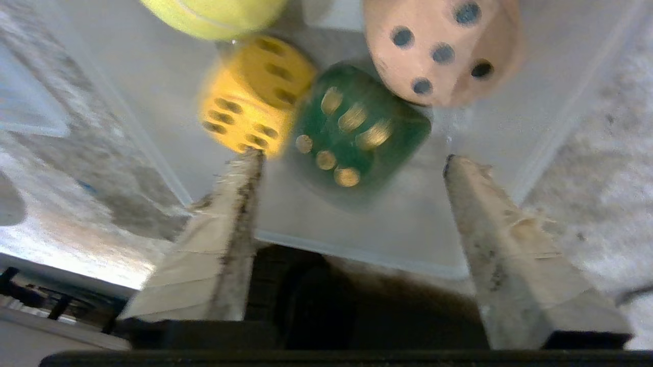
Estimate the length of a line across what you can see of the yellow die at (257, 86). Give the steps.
Physical span ≈ 6.4 cm
Opposite edges: (229, 148), (279, 39)
Span in pixels = sqrt((279 - 229)^2 + (148 - 39)^2) = 120 px
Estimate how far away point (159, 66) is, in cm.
23.0
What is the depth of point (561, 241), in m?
0.262
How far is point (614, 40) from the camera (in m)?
0.143
